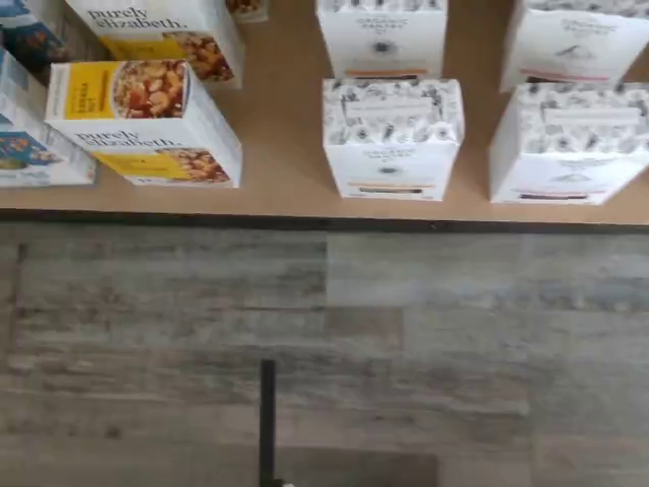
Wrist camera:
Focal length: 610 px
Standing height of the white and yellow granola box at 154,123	202 mm
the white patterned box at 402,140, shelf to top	192 mm
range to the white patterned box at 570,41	596 mm
